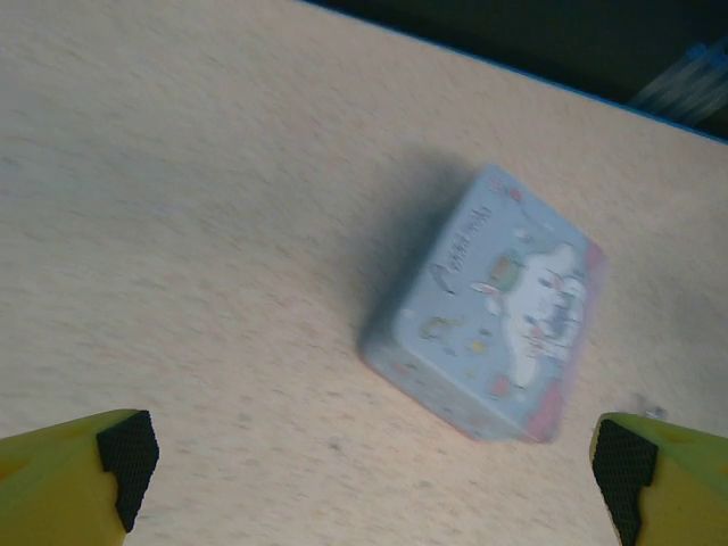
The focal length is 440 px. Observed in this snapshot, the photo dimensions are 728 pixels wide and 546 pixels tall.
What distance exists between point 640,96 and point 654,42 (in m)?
0.088

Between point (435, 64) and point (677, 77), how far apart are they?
1.126 ft

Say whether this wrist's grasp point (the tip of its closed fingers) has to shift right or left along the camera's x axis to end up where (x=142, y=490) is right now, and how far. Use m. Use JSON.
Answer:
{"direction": "left", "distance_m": 0.047}

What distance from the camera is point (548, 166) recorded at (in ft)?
1.603

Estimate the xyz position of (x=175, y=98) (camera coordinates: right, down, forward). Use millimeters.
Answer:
(-154, -142, 359)

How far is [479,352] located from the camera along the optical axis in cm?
28.2

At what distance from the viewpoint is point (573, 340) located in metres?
0.311

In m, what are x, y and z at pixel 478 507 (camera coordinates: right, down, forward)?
(0.084, 0.172, 0.322)

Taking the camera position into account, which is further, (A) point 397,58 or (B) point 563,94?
(B) point 563,94

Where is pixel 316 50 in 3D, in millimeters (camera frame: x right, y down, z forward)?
(-46, -217, 432)

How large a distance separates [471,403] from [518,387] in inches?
1.31

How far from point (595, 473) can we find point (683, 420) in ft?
1.407

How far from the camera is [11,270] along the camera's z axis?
27.5 centimetres

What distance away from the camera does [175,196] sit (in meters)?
0.329

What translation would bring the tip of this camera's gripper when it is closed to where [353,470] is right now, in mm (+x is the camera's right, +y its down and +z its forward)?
(-9, 101, 208)

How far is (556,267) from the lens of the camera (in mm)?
331

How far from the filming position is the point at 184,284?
30.8 centimetres

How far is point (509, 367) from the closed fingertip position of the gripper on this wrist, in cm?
21.5

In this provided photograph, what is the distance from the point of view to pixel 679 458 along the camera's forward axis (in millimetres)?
70

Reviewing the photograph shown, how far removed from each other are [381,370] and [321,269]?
0.091 metres

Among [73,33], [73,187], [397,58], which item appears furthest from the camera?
[397,58]

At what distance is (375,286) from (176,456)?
184 mm

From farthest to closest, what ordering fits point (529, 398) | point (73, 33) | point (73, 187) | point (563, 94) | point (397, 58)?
point (563, 94), point (397, 58), point (73, 33), point (73, 187), point (529, 398)

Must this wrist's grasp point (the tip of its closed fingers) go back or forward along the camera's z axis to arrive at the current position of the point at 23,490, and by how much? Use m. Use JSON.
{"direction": "back", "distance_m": 0.031}

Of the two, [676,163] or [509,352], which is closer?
[509,352]

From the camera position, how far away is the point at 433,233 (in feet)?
1.309
